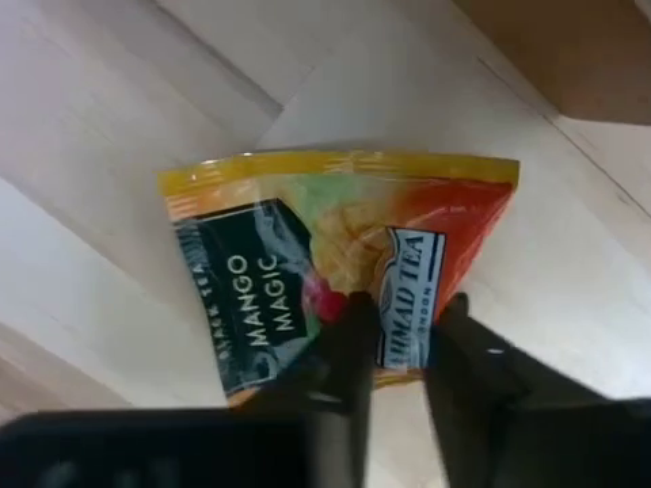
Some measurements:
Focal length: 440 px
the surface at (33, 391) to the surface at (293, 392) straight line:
8.2 centimeters
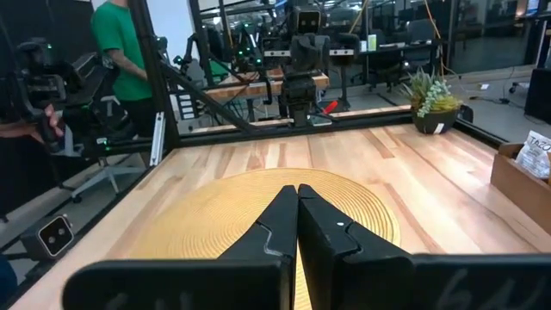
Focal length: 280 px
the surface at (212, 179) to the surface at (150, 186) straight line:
13.1 centimeters
